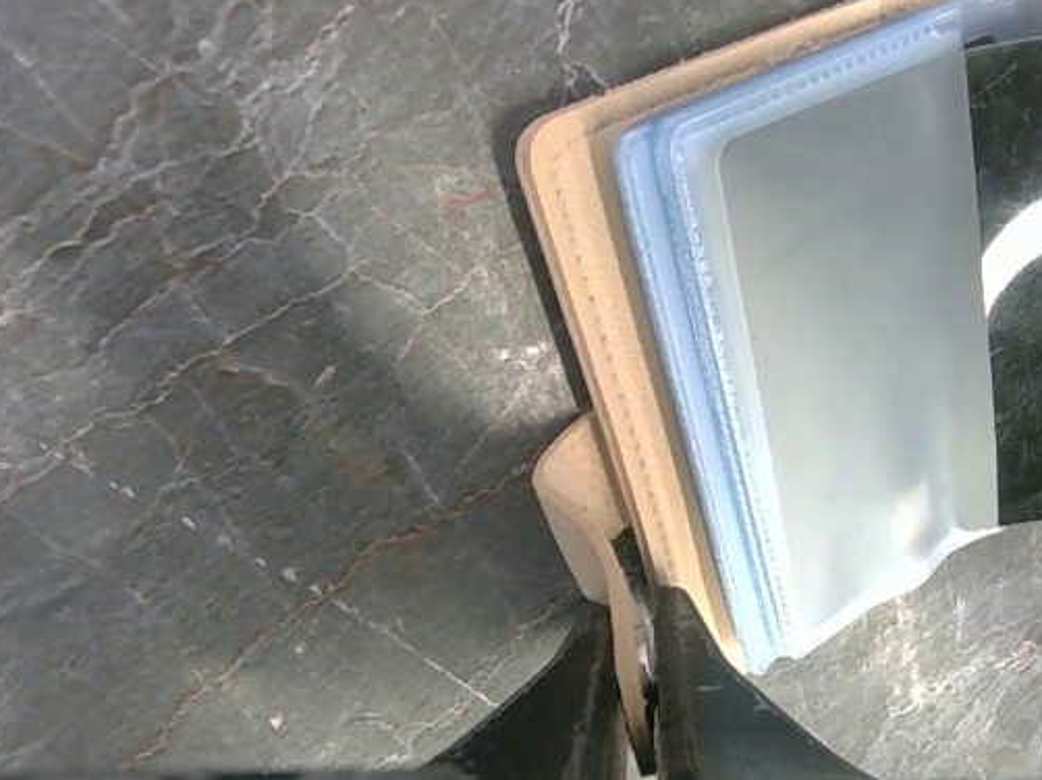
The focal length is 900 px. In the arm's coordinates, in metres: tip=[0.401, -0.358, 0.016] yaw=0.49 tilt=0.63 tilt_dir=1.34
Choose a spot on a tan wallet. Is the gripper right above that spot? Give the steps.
Tan wallet: pixel (609, 478)
Spot straight below the gripper: (629, 593)
Error right in the picture ≈ -0.004 m
Error up in the picture ≈ 0.024 m
Picture right, in the arm's axes = (cos(yaw), sin(yaw)) = (cos(0.49), sin(0.49)) = (0.882, 0.471)
Picture up, in the arm's axes = (-sin(yaw), cos(yaw)) = (-0.471, 0.882)
Move = error right · picture right + error up · picture up = -0.004 · (0.882, 0.471) + 0.024 · (-0.471, 0.882) = (-0.015, 0.019) m
New position = tip + move = (0.401, -0.358) + (-0.015, 0.019) = (0.386, -0.339) m
Distance to move = √((-0.015)² + 0.019²) = 0.024 m
Lined up (within 0.02 m)? 0.024 ≥ 0.02, so no
